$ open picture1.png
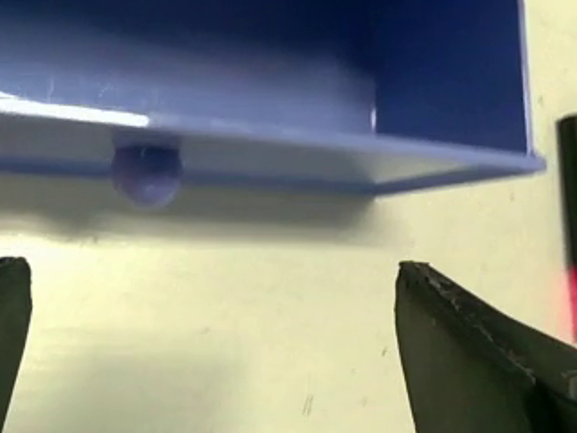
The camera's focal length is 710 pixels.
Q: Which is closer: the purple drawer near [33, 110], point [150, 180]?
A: the purple drawer near [33, 110]
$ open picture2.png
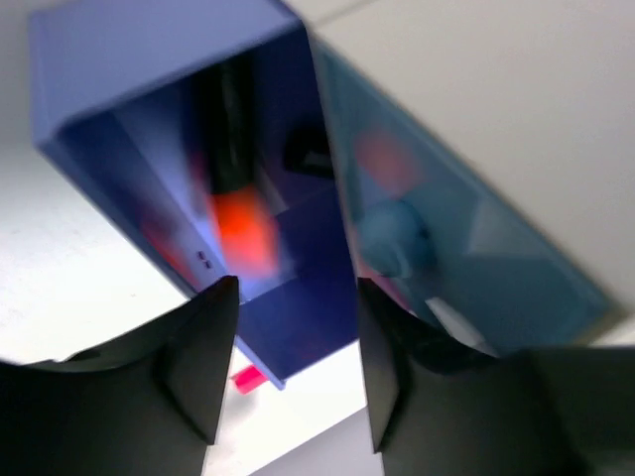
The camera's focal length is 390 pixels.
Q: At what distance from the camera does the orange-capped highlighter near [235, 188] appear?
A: 0.198 metres
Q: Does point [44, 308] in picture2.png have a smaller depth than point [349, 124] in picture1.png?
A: yes
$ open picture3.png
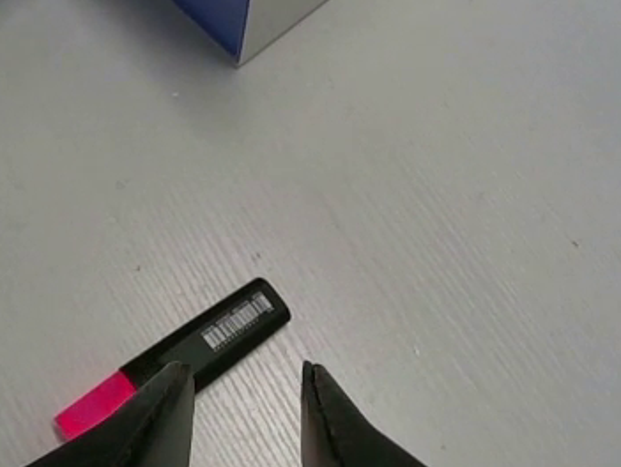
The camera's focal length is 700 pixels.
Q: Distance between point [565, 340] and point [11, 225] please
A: 0.259 metres
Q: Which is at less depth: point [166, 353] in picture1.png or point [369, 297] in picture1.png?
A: point [166, 353] in picture1.png
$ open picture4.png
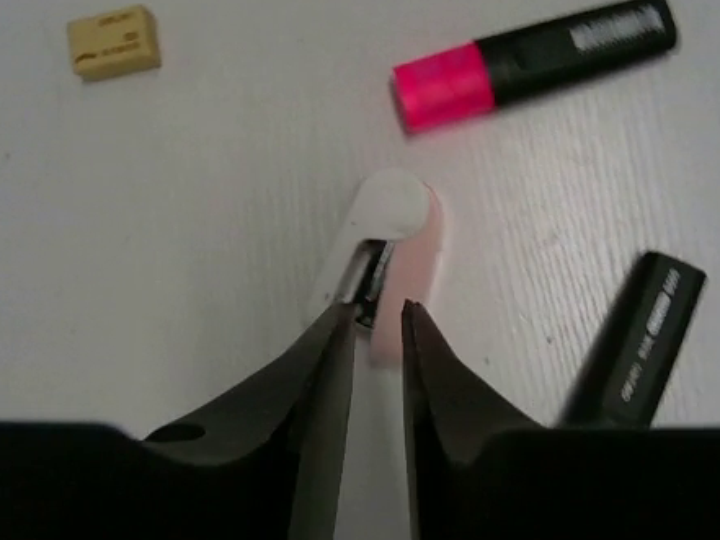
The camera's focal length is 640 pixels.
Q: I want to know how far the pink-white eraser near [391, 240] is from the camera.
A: 0.220 metres
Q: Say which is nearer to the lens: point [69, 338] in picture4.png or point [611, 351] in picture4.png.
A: point [611, 351] in picture4.png
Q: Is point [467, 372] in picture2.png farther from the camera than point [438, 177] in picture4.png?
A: no
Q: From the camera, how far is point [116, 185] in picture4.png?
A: 0.264 metres
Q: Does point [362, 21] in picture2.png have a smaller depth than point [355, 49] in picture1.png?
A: yes
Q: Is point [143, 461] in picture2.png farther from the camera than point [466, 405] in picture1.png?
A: no
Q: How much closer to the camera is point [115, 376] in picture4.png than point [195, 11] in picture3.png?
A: 0.092 metres
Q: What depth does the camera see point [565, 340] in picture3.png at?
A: 0.329 metres
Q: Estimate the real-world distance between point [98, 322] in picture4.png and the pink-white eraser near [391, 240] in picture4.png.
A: 0.125 metres
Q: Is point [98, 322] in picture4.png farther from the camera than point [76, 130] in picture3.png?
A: no
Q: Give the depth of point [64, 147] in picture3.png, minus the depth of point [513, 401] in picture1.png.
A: 0.230 metres
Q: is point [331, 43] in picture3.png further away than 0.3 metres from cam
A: yes
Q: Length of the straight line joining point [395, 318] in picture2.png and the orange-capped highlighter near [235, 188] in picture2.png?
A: 0.124 metres
